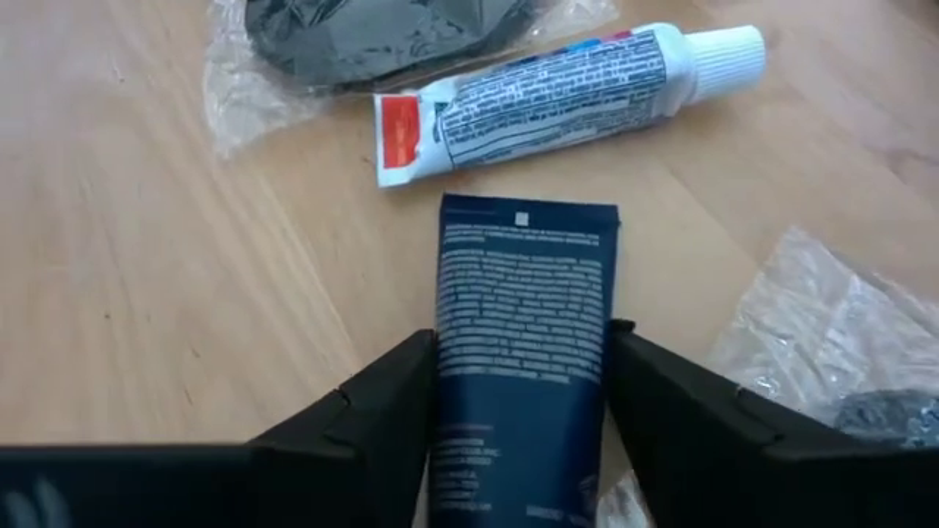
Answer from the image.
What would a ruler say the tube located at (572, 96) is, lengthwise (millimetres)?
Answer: 91 mm
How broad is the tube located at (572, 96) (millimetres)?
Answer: 21 mm
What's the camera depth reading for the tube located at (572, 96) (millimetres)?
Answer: 106 mm
